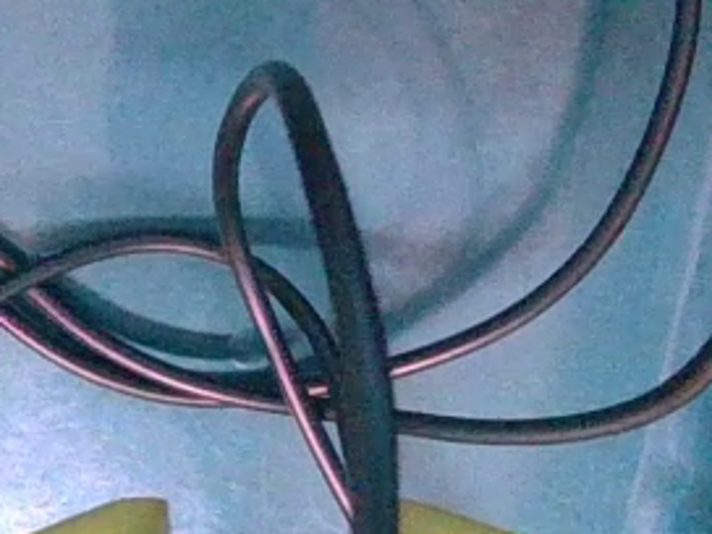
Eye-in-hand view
Seen from the camera, the spot at (294, 58) lies at a depth of 14 centimeters.
In camera coordinates, the spot at (380, 511) has a depth of 7 centimeters.
The camera sees the spot at (234, 462) at a depth of 16 centimeters.
The distance between the lens and the spot at (221, 485) is 16 centimeters.
Along the camera's viewing axis, the spot at (205, 85) is 14 centimeters out.
The depth of the spot at (40, 40) is 14 centimeters.
